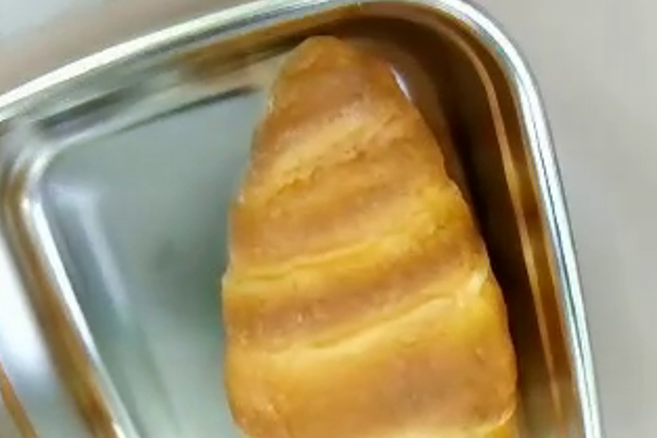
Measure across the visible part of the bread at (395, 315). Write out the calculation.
True size ≈ 6.1 cm
Endpoints: (223, 323), (504, 310)
Apparent size = sqrt((504 - 223)^2 + (323 - 310)^2) = 281 px
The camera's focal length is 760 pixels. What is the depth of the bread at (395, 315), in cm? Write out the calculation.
Depth = focal length * true size / apparent size = 760 * 6.1 / 281 = 16.5 cm
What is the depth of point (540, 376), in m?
0.192
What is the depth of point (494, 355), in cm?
16.2
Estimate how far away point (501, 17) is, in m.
0.174
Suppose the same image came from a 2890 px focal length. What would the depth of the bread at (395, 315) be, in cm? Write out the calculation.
Depth = focal length * true size / apparent size = 2890 * 6.1 / 281 = 62.7 cm
